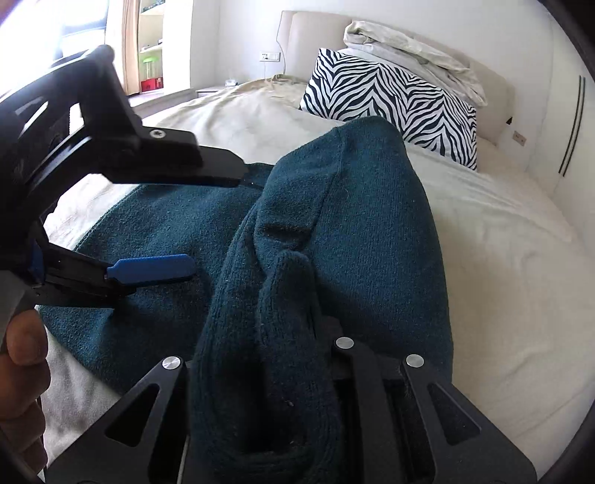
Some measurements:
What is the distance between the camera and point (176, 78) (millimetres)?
1389 millimeters
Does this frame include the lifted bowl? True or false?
false
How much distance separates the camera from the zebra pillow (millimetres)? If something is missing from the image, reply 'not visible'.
544 millimeters
